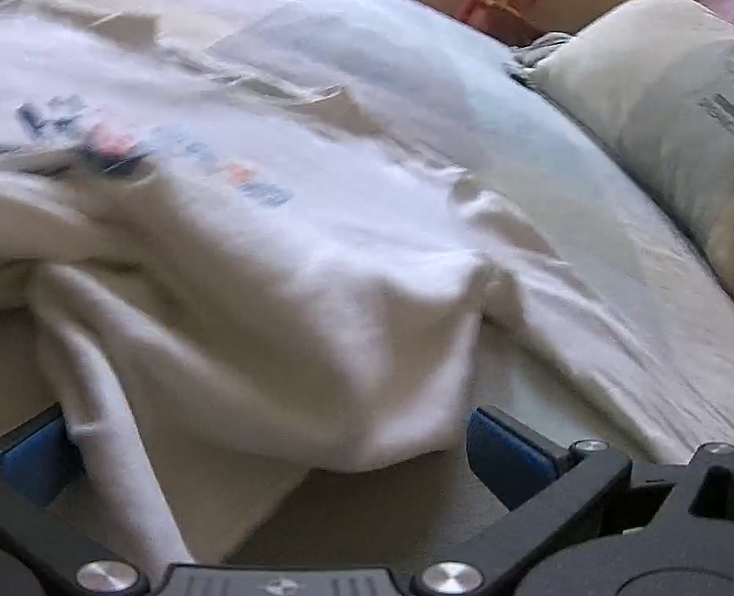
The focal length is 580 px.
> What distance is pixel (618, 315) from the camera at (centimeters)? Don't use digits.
Forty centimetres
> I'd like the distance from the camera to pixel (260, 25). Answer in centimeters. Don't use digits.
Fifty-four centimetres
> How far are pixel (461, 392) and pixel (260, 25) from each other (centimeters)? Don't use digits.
Forty-six centimetres
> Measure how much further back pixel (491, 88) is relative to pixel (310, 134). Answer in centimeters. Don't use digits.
Forty-one centimetres
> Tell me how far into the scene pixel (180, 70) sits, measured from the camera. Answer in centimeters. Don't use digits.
Thirty-seven centimetres
